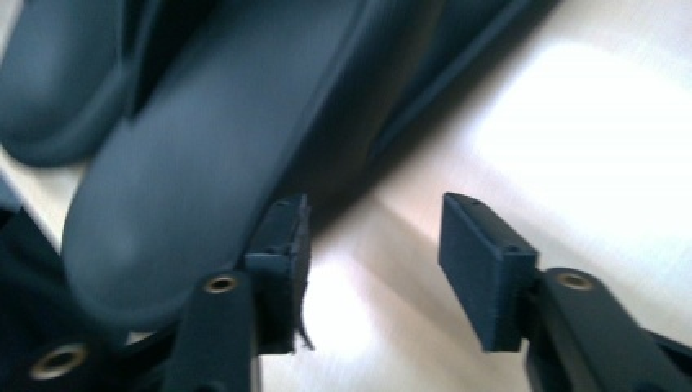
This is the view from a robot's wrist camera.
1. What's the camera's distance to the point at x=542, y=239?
13.3 cm
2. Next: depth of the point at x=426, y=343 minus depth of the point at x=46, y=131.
-5.4 cm
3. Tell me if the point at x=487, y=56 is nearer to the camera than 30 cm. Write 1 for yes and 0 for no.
1
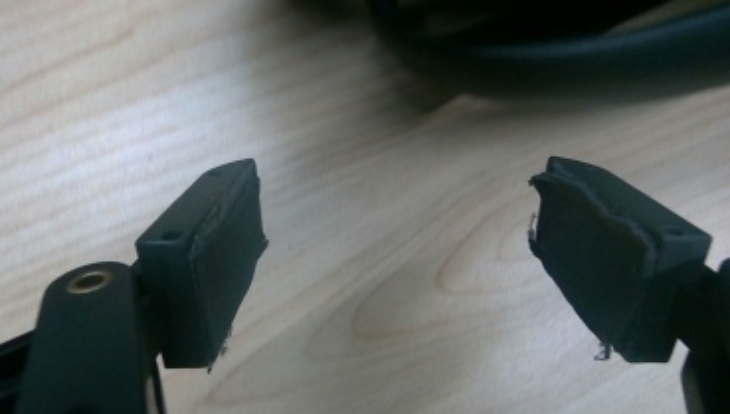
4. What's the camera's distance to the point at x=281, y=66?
15.3 cm
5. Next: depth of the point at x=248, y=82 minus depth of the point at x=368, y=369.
2.1 cm
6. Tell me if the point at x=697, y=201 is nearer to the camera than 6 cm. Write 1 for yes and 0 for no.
0
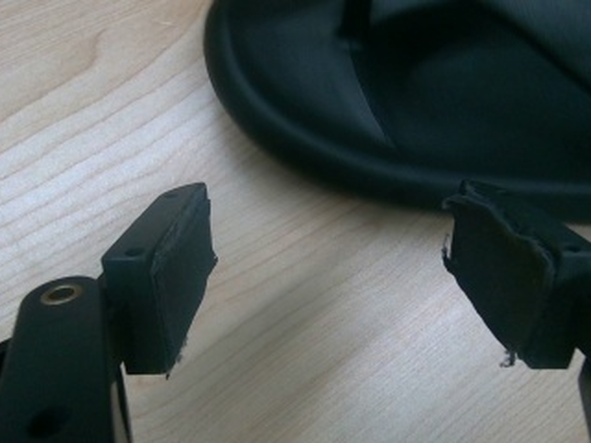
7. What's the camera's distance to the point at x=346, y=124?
15.2 cm
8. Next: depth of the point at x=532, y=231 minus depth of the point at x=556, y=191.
-6.4 cm
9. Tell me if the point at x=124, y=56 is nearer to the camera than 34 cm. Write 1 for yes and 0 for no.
1
